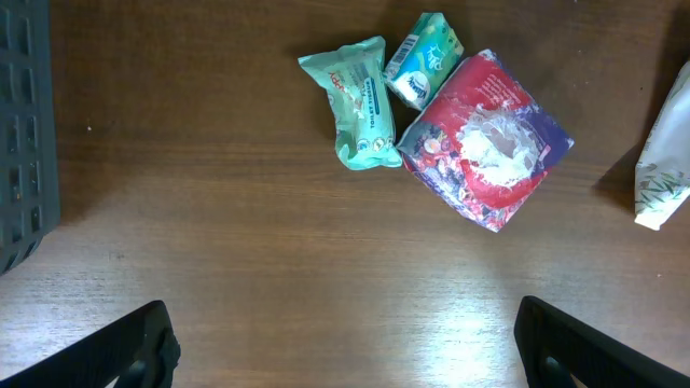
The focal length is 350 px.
Calculate the tool-frame translation, excluding approach, that aligns the gripper with the green wipes pack at column 346, row 69. Give it in mm.
=> right 1mm, then up 36mm
Should the TCP slide left or right to align with the grey basket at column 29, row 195?
=> left
How much more forward travel do the fingers need to be level with the green wipes pack at column 346, row 69 (mm)?
=> 259mm
